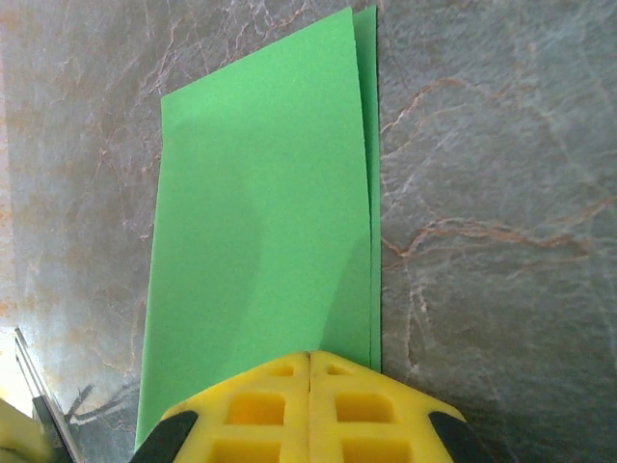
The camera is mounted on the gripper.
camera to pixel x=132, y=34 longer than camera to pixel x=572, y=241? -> yes
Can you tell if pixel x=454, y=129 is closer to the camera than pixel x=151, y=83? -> yes
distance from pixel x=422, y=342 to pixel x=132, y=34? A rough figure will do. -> 184 millimetres
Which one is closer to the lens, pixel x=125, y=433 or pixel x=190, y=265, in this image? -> pixel x=190, y=265
